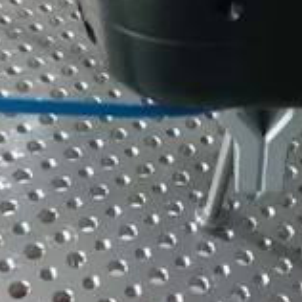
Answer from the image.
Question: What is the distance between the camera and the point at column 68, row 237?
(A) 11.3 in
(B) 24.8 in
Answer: (A) 11.3 in

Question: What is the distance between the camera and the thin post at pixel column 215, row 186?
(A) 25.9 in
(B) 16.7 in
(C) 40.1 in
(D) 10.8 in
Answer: (D) 10.8 in

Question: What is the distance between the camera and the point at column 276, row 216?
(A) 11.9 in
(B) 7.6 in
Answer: (A) 11.9 in

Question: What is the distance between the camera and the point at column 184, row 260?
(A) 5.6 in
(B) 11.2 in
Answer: (B) 11.2 in

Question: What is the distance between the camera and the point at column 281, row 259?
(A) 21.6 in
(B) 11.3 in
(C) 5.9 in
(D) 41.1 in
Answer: (B) 11.3 in

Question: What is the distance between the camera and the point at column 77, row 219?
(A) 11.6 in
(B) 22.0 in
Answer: (A) 11.6 in

